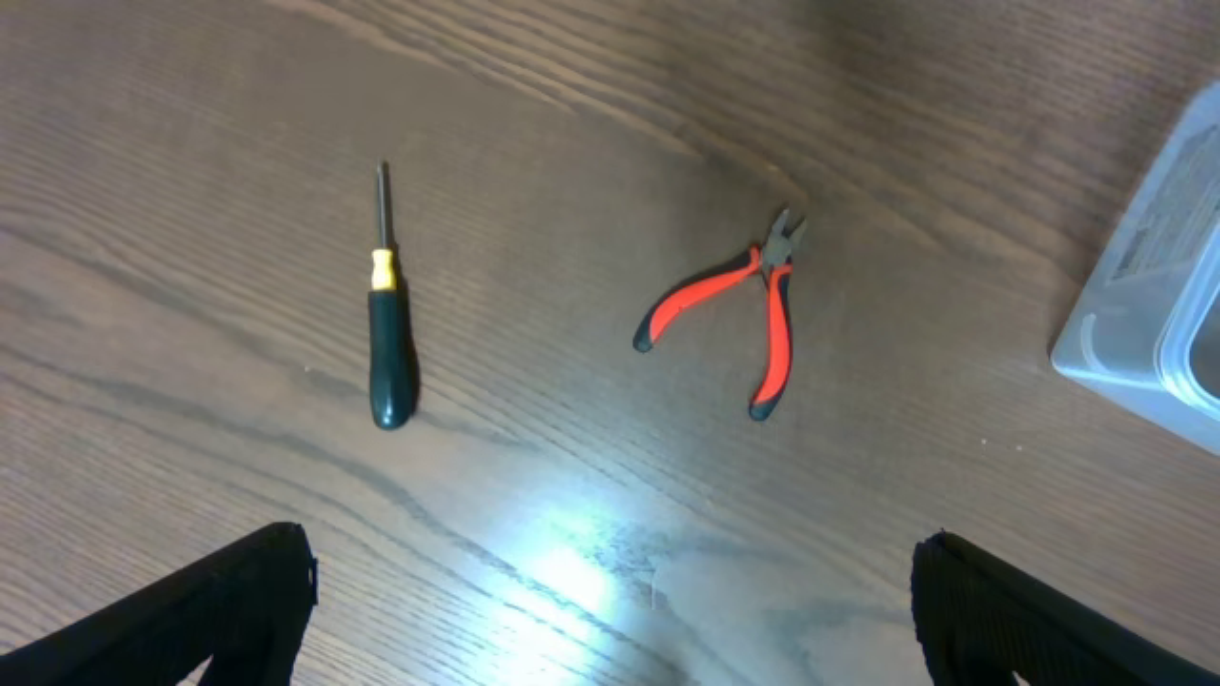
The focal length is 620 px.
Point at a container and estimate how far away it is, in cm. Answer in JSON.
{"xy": [1137, 345], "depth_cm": 24.7}
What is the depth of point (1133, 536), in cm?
31.0
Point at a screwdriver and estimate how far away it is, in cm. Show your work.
Position in the image: (391, 351)
Endpoints: (389, 178), (394, 427)
Size in pixels = √((394 − 389)² + (427 − 178)²) = 249 px
Real size ≈ 14.4 cm
Depth = focal length × real size ÷ size in pixels = 620 × 14.4 ÷ 249 = 35.9 cm
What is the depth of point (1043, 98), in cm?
32.0
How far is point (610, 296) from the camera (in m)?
0.342
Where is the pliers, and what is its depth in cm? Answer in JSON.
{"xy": [765, 260], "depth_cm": 32.7}
